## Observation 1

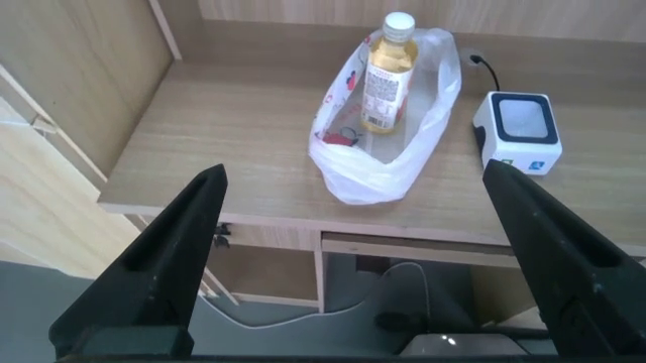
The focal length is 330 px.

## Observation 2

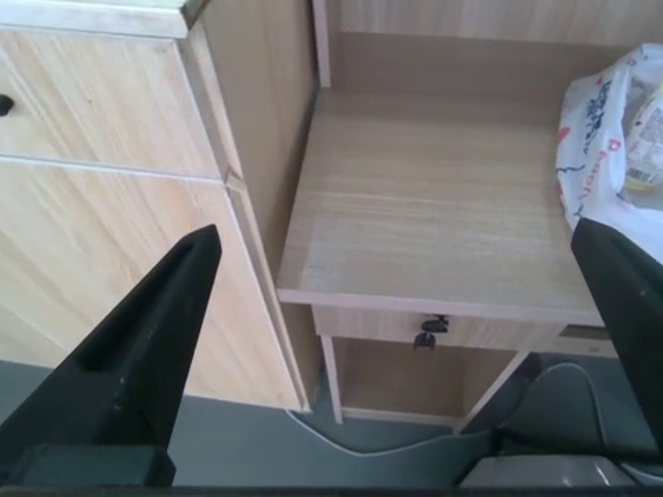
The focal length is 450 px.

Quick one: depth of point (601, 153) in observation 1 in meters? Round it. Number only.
0.51
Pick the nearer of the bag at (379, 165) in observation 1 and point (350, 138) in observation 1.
bag at (379, 165) in observation 1
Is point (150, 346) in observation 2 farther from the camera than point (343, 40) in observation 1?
no
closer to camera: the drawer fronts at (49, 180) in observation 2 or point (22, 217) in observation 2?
drawer fronts at (49, 180) in observation 2
